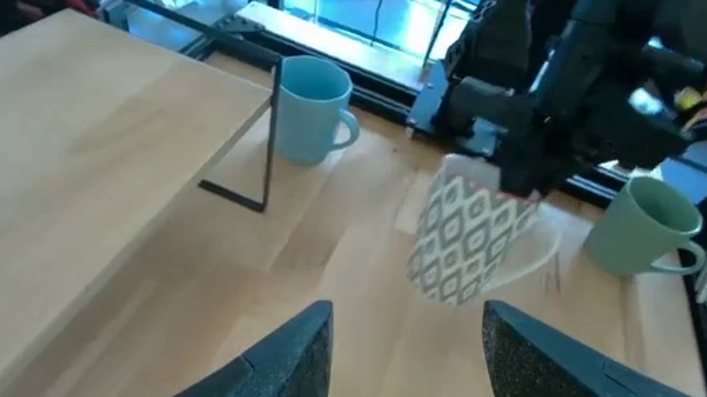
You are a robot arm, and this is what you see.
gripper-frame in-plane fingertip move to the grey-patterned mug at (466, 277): Right 0.072 m, down 0.099 m.
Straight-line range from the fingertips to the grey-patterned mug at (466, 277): 0.267 m.
